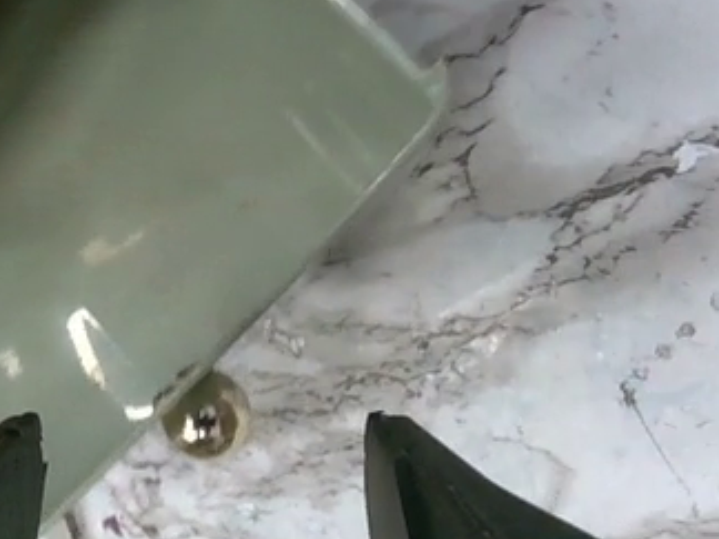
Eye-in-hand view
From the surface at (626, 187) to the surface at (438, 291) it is 0.06 m.
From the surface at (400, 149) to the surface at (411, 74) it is 0.02 m.
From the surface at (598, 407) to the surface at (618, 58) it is 0.09 m.
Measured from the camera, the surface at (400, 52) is 0.23 m away.
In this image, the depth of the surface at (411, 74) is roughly 0.23 m.
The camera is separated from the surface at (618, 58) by 0.22 m.
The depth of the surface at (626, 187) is 0.23 m.
